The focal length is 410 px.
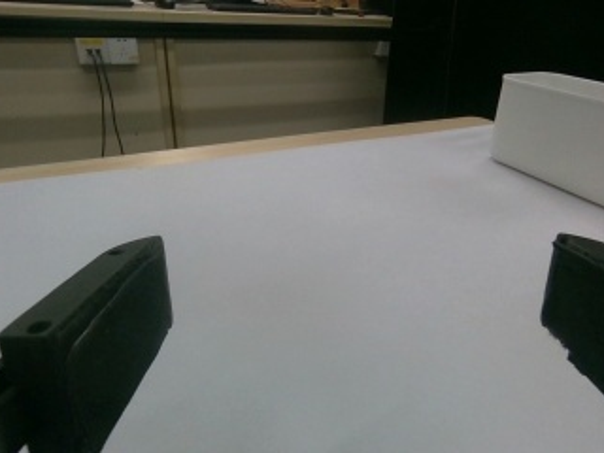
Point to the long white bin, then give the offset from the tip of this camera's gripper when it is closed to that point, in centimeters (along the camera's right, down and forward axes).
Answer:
(595, 150), offset (25.9, -7.8, 25.5)

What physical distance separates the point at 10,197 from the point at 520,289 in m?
0.395

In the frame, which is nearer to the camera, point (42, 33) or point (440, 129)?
point (440, 129)

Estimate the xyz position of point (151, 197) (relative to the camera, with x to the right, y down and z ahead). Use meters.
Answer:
(-0.127, -0.025, 0.353)

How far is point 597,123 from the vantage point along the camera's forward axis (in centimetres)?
36.1

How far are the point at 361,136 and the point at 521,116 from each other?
0.215 m

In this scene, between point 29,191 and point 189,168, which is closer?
point 29,191

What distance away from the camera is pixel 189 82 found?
56.74 inches

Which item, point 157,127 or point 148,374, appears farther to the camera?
point 157,127

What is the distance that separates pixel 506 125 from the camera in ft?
1.452

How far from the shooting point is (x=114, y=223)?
315 mm

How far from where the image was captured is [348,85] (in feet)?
5.853

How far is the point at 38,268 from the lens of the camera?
0.866ft

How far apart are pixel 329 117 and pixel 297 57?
0.310 meters

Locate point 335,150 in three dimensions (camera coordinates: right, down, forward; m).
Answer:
(0.039, -0.089, 0.475)

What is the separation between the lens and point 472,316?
0.245m

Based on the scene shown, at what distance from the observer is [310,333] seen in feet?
0.747

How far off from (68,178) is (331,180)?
0.788 feet
